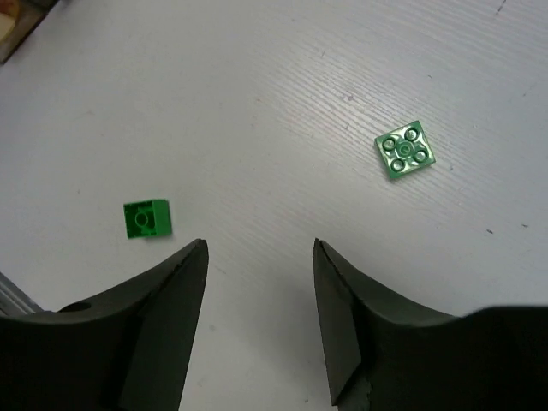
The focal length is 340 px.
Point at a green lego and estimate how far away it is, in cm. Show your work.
Pixel: (404, 147)
Endpoints: (396, 129), (413, 170)
Size in the image = √((413 - 396)² + (170 - 129)²) = 44 px
True size ≈ 3.1 cm
Depth = focal length · true size / size in the image = 340 · 3.1 / 44 = 24.0 cm
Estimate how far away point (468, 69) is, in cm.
23.4
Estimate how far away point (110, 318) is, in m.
0.064
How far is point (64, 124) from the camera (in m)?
0.335
